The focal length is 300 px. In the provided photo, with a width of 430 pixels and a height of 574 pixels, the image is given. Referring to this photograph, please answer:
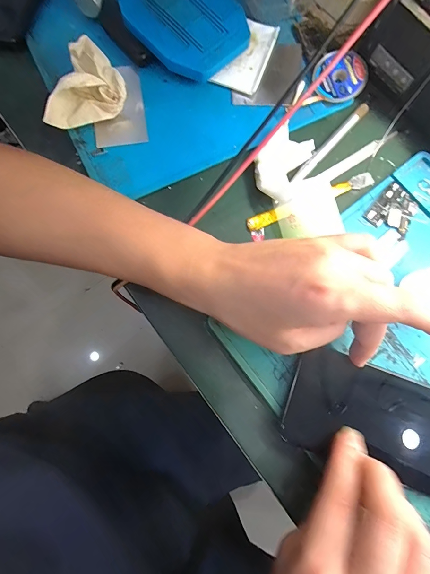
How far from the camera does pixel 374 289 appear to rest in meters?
0.162

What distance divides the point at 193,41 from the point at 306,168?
0.147 meters

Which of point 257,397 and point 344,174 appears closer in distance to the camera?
point 257,397

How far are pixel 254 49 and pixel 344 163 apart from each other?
0.134m

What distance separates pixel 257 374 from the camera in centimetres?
23.2

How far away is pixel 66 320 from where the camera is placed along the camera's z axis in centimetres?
101.1

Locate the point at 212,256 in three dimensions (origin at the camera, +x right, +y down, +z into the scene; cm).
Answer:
(-0.1, -2.1, 20.3)

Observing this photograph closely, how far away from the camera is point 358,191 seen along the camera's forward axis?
0.266 meters

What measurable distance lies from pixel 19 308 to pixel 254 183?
0.994 metres

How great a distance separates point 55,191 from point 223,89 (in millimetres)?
176

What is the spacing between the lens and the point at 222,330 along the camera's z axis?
0.783 ft

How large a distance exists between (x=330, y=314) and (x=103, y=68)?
25.8 centimetres

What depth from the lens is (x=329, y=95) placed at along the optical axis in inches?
10.73

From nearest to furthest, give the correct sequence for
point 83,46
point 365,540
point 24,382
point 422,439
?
1. point 365,540
2. point 422,439
3. point 83,46
4. point 24,382

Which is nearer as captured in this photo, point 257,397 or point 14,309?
point 257,397

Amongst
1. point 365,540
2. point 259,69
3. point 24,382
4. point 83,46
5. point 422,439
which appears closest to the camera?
point 365,540

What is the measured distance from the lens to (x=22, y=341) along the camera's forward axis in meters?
0.978

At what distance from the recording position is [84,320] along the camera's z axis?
1016mm

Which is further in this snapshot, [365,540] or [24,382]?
[24,382]

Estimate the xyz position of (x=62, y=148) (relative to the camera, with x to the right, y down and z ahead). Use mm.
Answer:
(-131, -119, 261)

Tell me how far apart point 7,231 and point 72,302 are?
876 mm

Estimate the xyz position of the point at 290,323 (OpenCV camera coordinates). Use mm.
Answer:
(43, 21, 174)

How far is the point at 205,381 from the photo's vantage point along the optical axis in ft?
0.775
